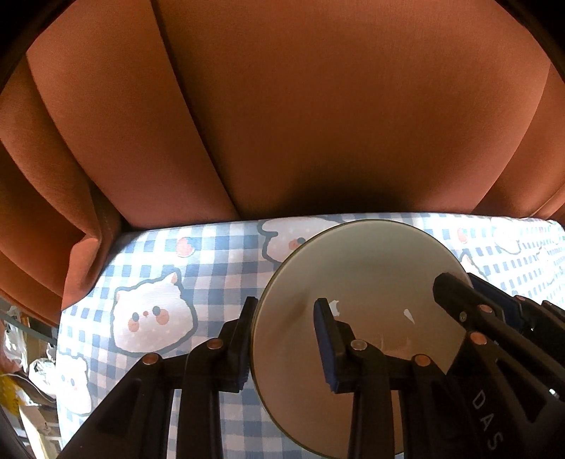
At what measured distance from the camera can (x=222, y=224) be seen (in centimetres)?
22.9

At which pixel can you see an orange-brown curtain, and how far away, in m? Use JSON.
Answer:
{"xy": [283, 117], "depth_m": 0.135}

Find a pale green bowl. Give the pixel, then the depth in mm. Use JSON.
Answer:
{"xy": [367, 275], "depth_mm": 125}

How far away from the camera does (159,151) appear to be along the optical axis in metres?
0.132

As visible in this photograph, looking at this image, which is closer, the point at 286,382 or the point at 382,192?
the point at 286,382

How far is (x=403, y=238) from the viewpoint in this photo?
0.377 ft

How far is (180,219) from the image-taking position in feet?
0.710

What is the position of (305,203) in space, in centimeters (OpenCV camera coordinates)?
(2.2, -4.5, 22.4)

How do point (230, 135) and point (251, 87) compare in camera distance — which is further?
point (230, 135)

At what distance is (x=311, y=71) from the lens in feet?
0.343

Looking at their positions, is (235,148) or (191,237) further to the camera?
(191,237)

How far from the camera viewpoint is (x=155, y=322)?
171 millimetres

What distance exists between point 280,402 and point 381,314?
8.2 cm

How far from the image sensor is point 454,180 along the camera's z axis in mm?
192

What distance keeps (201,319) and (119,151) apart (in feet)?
0.512

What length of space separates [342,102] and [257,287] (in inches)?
6.59

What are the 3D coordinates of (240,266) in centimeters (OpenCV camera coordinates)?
(-4.2, 1.9, 20.4)

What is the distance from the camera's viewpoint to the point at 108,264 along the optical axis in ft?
0.666

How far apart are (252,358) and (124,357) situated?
0.169 meters
